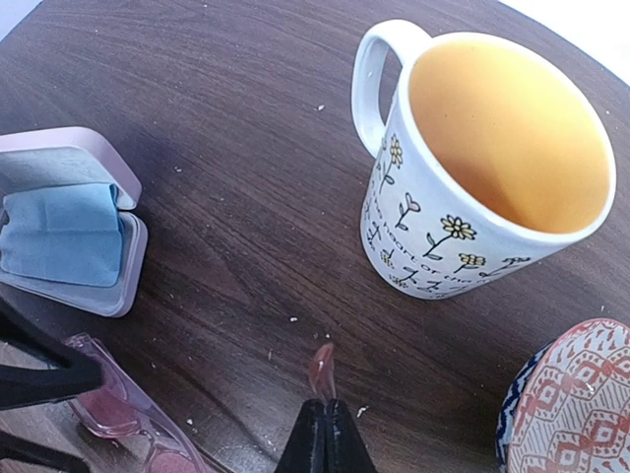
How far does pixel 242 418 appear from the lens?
0.557 ft

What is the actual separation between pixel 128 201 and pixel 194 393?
12.6 cm

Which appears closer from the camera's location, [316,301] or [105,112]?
[316,301]

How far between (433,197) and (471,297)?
127mm

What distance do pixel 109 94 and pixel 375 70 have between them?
0.796 feet

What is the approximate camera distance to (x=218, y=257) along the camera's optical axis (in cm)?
20.1

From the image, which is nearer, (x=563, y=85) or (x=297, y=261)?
(x=563, y=85)

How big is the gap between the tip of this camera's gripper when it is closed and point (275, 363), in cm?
9.5

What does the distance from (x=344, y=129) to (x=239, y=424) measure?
0.205 meters

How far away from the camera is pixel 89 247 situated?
0.193m

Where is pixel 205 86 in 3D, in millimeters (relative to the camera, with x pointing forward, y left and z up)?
(246, 94, 122)

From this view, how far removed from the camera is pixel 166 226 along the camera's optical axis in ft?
0.679

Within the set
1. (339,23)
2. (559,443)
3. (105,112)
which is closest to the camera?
(559,443)

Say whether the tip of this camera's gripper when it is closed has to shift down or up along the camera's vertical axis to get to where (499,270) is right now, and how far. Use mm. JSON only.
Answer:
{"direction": "up", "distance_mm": 41}

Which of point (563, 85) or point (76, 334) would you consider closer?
point (563, 85)

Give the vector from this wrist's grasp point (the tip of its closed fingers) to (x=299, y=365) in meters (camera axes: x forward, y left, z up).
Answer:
(0.088, 0.013, -0.020)

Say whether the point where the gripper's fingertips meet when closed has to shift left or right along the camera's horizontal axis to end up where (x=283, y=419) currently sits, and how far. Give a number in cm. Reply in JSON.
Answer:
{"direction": "left", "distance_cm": 2.2}

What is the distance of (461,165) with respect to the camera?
6.39 inches

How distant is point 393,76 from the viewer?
25.0 cm

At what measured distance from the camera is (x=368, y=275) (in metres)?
0.197

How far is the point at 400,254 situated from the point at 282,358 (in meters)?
0.092

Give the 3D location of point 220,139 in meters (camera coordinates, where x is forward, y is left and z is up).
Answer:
(0.228, 0.071, 0.068)

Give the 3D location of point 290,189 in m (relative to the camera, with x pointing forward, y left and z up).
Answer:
(0.215, 0.019, 0.029)

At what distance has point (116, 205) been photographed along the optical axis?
190 mm

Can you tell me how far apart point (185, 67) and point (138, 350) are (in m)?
0.233

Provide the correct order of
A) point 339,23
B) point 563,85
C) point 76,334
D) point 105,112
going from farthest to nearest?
point 339,23 → point 105,112 → point 76,334 → point 563,85

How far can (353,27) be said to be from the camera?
0.272 metres
